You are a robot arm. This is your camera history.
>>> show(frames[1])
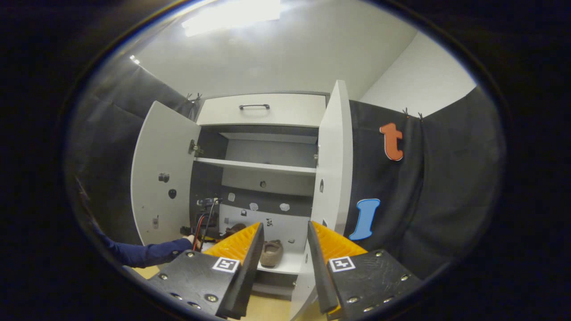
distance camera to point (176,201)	391 mm
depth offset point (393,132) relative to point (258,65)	-697 mm
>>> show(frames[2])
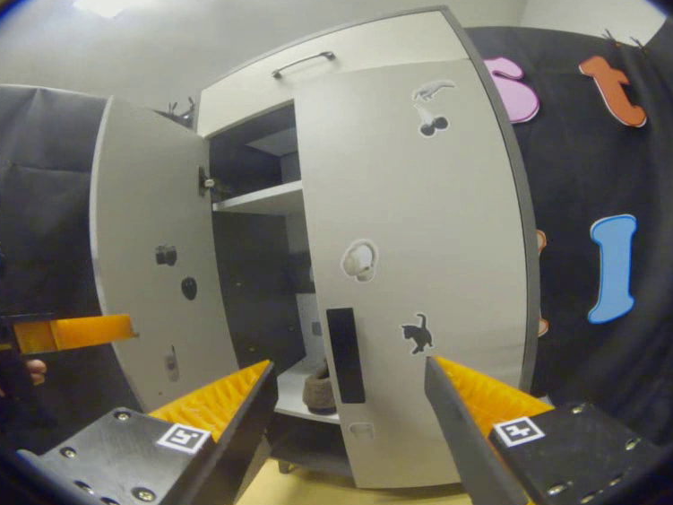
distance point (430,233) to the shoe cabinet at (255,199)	297 mm
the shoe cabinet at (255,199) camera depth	465 mm
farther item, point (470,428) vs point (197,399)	point (197,399)
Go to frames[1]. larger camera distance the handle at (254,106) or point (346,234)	point (346,234)
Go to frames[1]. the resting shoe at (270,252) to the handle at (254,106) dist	697 mm
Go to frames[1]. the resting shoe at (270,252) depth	537 mm
